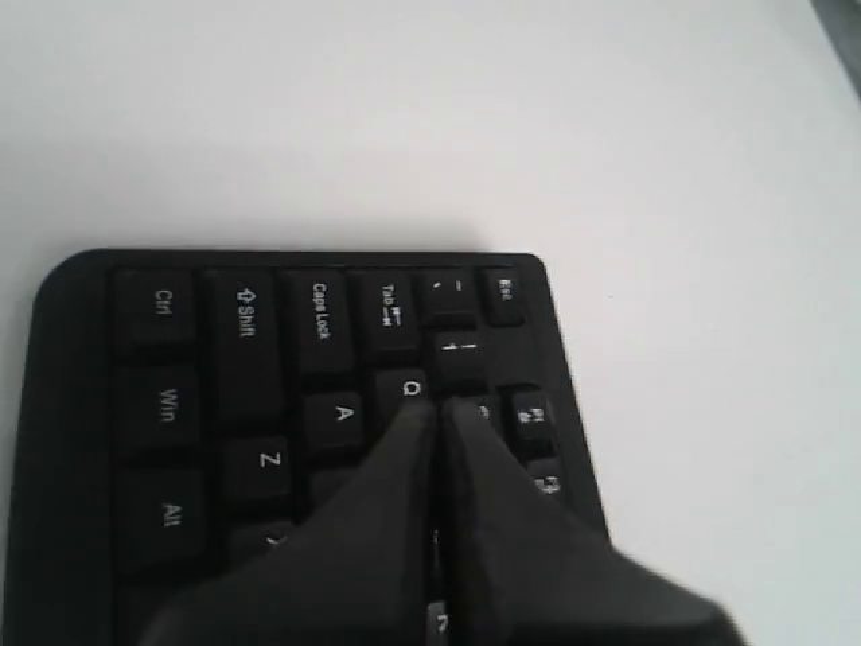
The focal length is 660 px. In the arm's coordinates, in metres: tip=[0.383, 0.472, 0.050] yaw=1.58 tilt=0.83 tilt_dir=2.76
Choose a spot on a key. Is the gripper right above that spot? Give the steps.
Key: at (159, 504)
Spot straight below the gripper: (333, 509)
Gap right in the image: about -0.044 m
Gap up in the image: about -0.002 m
Image right, in the arm's axes = (cos(yaw), sin(yaw)) = (cos(1.58), sin(1.58)) = (-0.009, 1.000)
Image up, in the arm's axes = (-sin(yaw), cos(yaw)) = (-1.000, -0.009)
Move = gap right * image right + gap up * image up = -0.044 * (-0.009, 1.000) + (-0.002) * (-1.000, -0.009) = (0.002, -0.044) m
Target = tip + move = (0.383, 0.472) + (0.002, -0.044) = (0.385, 0.428) m
Distance to move = sqrt(0.002^2 + (-0.044)^2) = 0.044 m
Lined up (within 0.02 m)? 0.044 >= 0.02, so no
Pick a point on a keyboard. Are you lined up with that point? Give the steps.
Keyboard: at (210, 390)
Spot straight below the gripper: (333, 509)
Gap right in the image: about -0.037 m
Gap up in the image: about 0.024 m
Image right, in the arm's axes = (cos(yaw), sin(yaw)) = (cos(1.58), sin(1.58)) = (-0.009, 1.000)
Image up, in the arm's axes = (-sin(yaw), cos(yaw)) = (-1.000, -0.009)
Move = gap right * image right + gap up * image up = -0.037 * (-0.009, 1.000) + 0.024 * (-1.000, -0.009) = (-0.024, -0.037) m
Target = tip + move = (0.383, 0.472) + (-0.024, -0.037) = (0.359, 0.435) m
Distance to move = sqrt((-0.024)^2 + (-0.037)^2) = 0.044 m
Lined up (within 0.02 m)? 0.044 >= 0.02, so no
